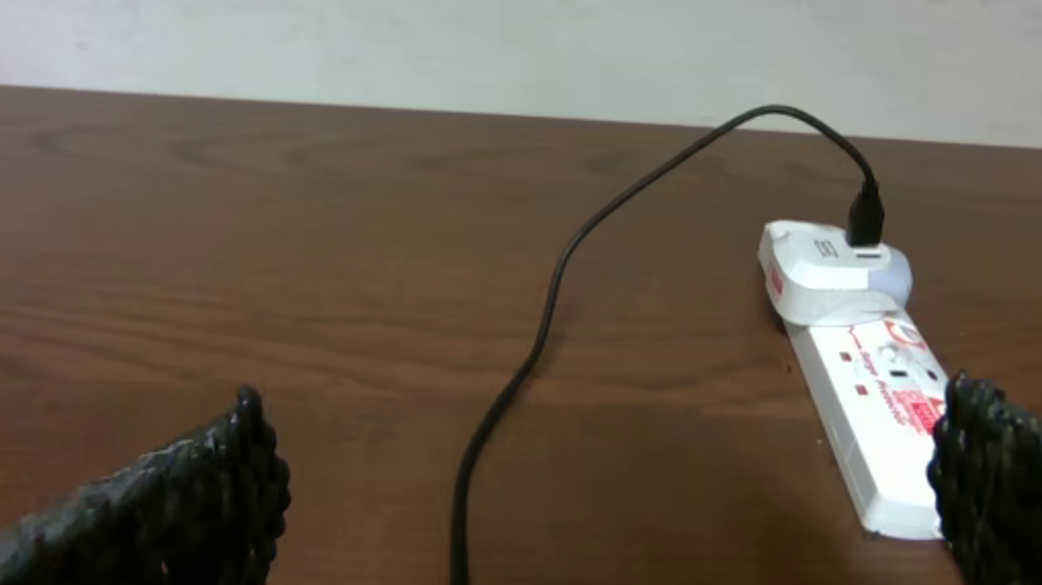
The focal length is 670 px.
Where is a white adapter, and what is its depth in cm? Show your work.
Position in the image: (838, 285)
Endpoints: (816, 225), (939, 526)
Size in pixels = sqrt((939 - 816)^2 + (526 - 225)^2) = 325 px
True size ≈ 15.2 cm
Distance from the camera = focal length * true size / size in pixels = 670 * 15.2 / 325 = 31.3 cm
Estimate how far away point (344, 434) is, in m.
0.295
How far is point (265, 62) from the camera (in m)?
0.596
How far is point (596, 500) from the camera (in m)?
0.273
